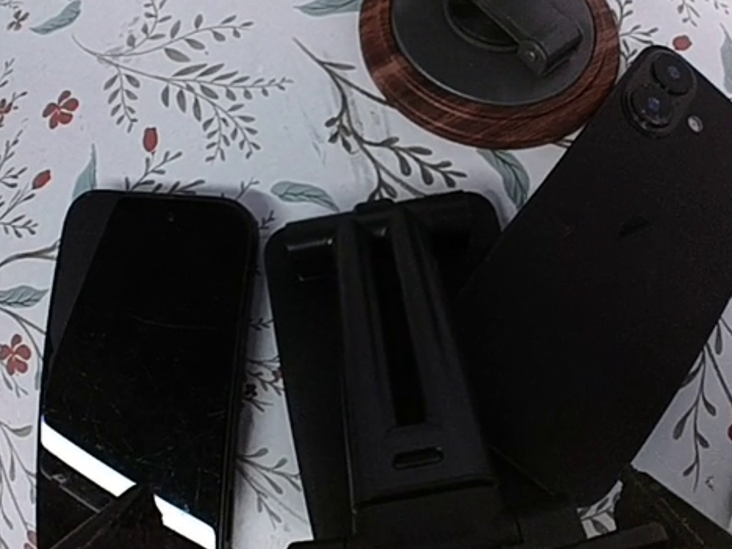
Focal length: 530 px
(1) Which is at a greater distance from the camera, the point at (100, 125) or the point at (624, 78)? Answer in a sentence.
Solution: Of the two, the point at (100, 125) and the point at (624, 78), the farther is the point at (100, 125).
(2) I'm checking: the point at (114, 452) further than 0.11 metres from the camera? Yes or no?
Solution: yes
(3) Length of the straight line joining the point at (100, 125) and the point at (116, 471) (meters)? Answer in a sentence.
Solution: As the crow flies, the point at (100, 125) to the point at (116, 471) is 0.122 metres.
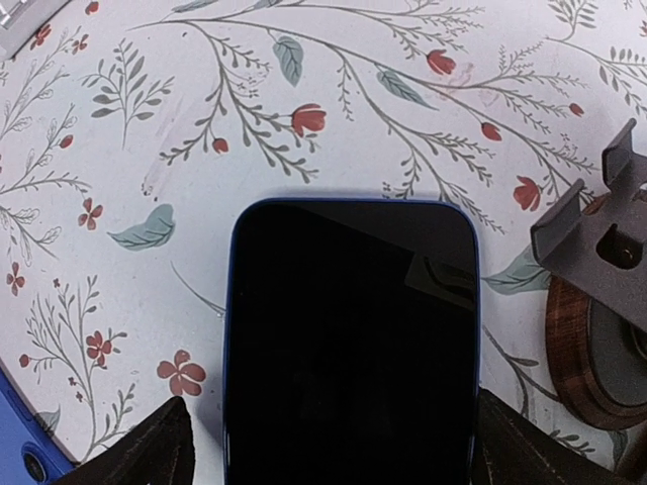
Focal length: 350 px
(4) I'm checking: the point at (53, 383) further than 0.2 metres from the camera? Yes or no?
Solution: no
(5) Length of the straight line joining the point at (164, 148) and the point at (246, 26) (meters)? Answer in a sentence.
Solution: As the crow flies, the point at (164, 148) to the point at (246, 26) is 0.057 metres.
